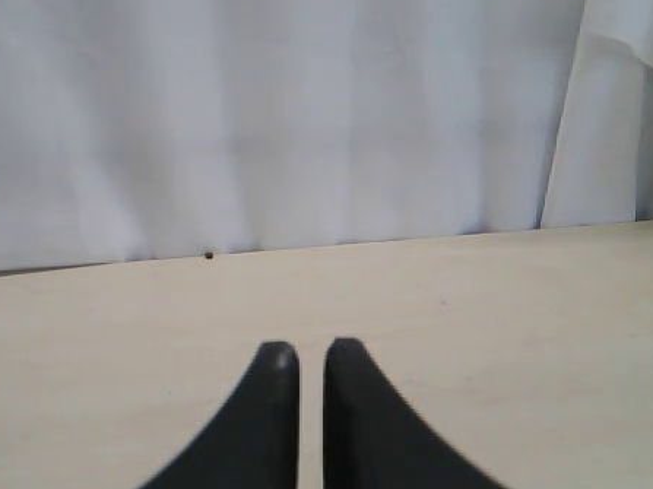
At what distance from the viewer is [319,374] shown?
0.57 m

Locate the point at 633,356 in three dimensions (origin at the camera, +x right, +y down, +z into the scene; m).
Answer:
(0.245, 0.090, 0.599)

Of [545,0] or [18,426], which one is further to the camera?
[545,0]

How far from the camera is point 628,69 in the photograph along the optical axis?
725 millimetres

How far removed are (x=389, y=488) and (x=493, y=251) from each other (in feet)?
2.36

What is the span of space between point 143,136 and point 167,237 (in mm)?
112

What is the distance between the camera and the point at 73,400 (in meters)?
0.53

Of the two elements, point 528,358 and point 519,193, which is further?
point 519,193

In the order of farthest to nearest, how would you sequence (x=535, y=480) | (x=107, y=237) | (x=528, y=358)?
(x=107, y=237) > (x=528, y=358) > (x=535, y=480)

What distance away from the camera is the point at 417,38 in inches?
26.17

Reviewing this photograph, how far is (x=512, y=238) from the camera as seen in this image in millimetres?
803

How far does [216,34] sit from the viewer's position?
2.060 ft

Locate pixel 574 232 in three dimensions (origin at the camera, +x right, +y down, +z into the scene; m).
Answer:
(0.274, -0.013, 0.819)

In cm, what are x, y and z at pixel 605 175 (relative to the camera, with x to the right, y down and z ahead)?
(29.6, -7.3, 78.9)

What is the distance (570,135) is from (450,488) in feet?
2.40

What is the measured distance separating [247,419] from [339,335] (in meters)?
0.54

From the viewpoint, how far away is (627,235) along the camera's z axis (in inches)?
32.12

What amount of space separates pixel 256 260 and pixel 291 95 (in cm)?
17.9

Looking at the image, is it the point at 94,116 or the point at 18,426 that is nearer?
the point at 18,426

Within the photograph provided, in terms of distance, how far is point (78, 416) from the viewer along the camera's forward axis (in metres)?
0.52

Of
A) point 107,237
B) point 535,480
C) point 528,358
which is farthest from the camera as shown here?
point 107,237

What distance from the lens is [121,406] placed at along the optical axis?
0.53 m

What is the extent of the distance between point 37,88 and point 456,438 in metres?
0.45
